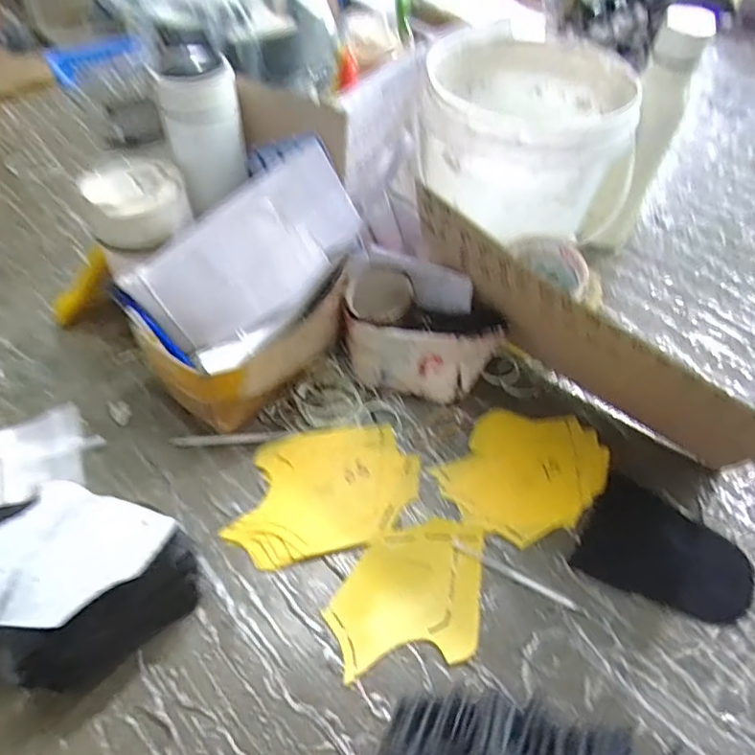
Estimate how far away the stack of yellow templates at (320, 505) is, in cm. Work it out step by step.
Edges: (220, 532), (418, 474)
Actual size ≈ 17.6 cm
Size in the image = √((418 − 220)² + (532 − 474)²) = 206 px
Focal length ≈ 570 px
Depth = focal length × actual size / size in the image = 570 × 17.6 / 206 = 48.7 cm
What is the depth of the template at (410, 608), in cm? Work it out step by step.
Edges: (450, 520), (450, 665)
Actual size ≈ 11.0 cm
Size in the image = 665 − 520 = 145 px
Depth = focal length × actual size / size in the image = 570 × 11.0 / 145 = 43.2 cm
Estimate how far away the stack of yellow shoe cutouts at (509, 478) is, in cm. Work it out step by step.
Edges: (575, 418), (478, 527)
Actual size ≈ 13.0 cm
Size in the image = √((575 − 478)² + (527 − 418)²) = 146 px
Depth = focal length × actual size / size in the image = 570 × 13.0 / 146 = 50.8 cm
